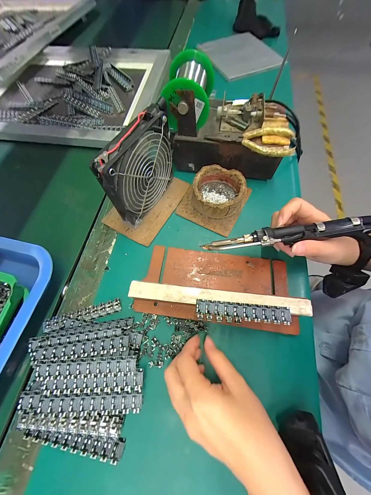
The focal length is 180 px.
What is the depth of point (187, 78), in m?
0.238
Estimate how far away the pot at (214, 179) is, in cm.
30.5
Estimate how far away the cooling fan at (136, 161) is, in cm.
27.0
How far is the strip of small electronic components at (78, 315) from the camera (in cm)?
25.4
